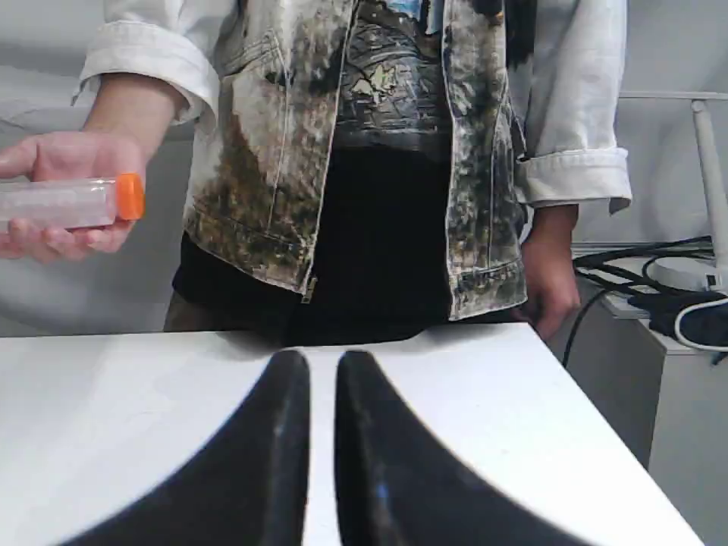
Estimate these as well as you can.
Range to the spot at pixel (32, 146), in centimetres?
48.7 centimetres
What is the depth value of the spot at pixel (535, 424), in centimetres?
55.8 centimetres
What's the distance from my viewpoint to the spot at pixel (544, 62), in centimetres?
72.6 centimetres
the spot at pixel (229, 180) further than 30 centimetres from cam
yes
